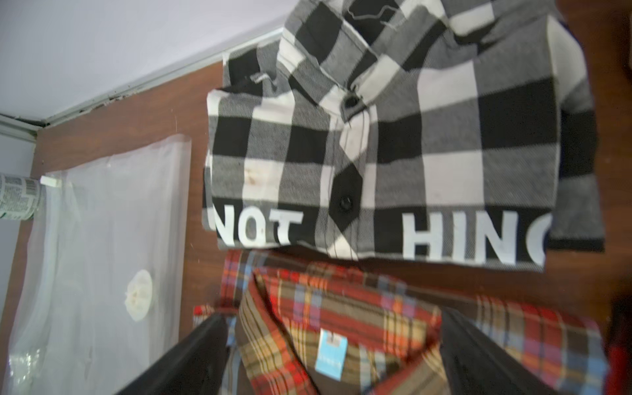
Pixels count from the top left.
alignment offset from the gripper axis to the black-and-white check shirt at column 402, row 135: right 70 millimeters, up 47 millimeters
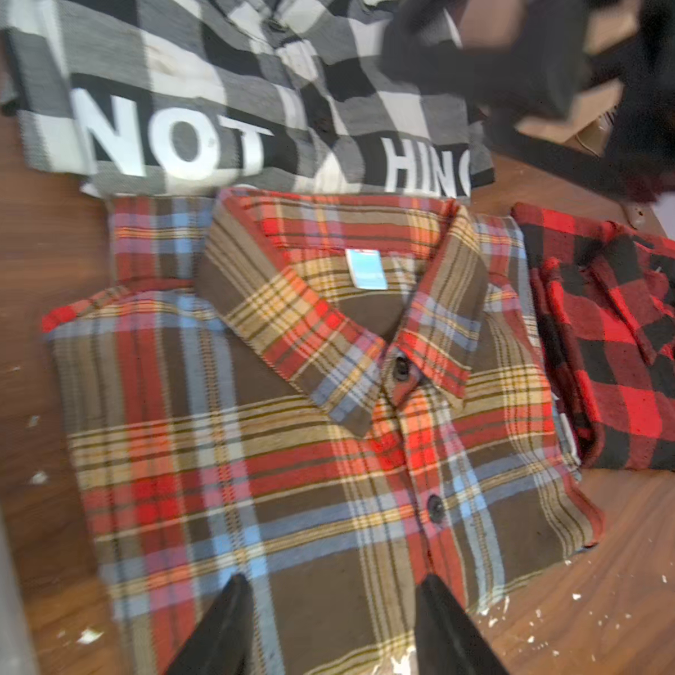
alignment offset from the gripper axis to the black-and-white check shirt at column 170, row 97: left 82 millimeters, up 113 millimeters
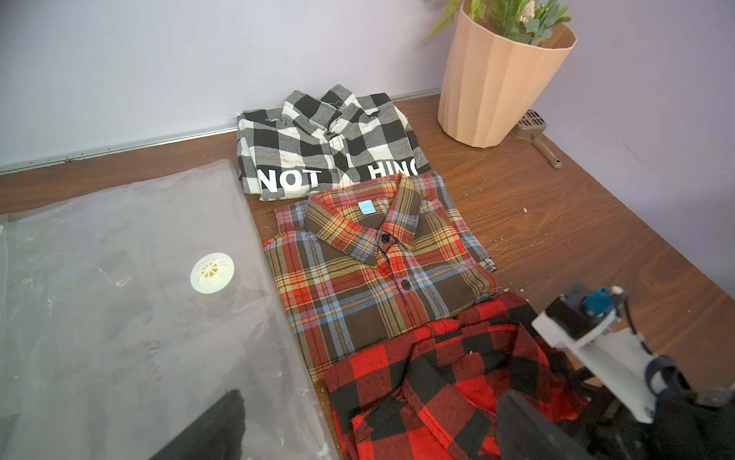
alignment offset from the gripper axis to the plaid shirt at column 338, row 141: left 51 millimeters, up 36 millimeters
